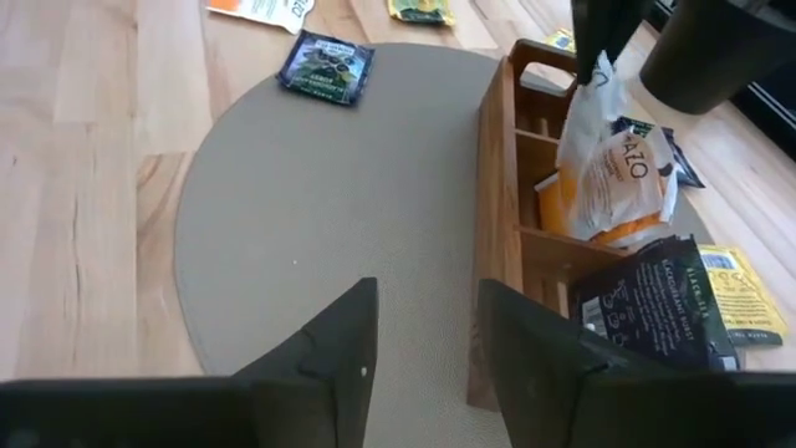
Picture this frame reflected across its horizontal center line. On which side of the yellow packet @ [753, 319], left or right, does the dark packet @ [325, 72] land?
(A) right
(B) left

(B)

Would pulling the yellow packet @ [753, 319] to the left bring it closer to the centre of the photo?
(A) no
(B) yes

(B)

Sharing only one half of the picture, right or left, which half would mostly leave out the long brown wooden box @ [531, 259]?
(A) right
(B) left

(B)

